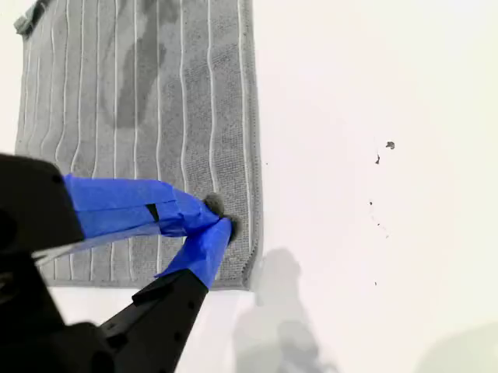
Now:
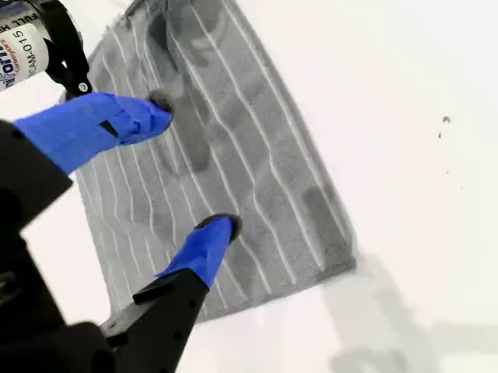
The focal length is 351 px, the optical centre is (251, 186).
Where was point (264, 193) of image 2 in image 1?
[193, 164]
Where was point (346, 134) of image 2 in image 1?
[292, 129]
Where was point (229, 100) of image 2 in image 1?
[196, 56]
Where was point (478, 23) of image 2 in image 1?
[461, 53]
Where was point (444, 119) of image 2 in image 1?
[390, 145]
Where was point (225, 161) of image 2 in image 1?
[169, 119]
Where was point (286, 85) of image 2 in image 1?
[254, 60]
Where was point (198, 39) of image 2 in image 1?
out of view
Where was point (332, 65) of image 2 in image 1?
[304, 53]
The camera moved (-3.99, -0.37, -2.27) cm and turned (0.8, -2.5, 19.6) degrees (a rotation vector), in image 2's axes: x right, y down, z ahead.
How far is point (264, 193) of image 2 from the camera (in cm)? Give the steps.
Match in image 1: (193, 164)
Lens distortion: small
Without the rotation = (193, 164) rotated by (-0.8, 2.5, -19.6) degrees = (205, 187)
Shift in x = 205 - 264 = -59 px
Pixels from centre = 205 - 251 = -46 px
Depth = (focal length × move right - pixels from centre × move ahead) / shift = (351 × (-3.99) - (-46) × (-2.27)) / (-59) = (-1400.49 - 104.42) / (-59) = -1504.91 / (-59) = 25.5 cm
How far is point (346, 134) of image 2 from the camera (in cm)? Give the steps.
Match in image 1: (292, 129)
Lens distortion: small
Without the rotation = (292, 129) rotated by (-0.8, 2.5, -19.6) degrees = (286, 121)
Shift in x = 286 - 346 = -60 px
Pixels from centre = 286 - 251 = 35 px
Depth = (focal length × move right - pixels from centre × move ahead) / shift = (351 × (-3.99) - 35 × (-2.27)) / (-60) = (-1400.49 - (-79.45)) / (-60) = -1321.04 / (-60) = 22.0 cm
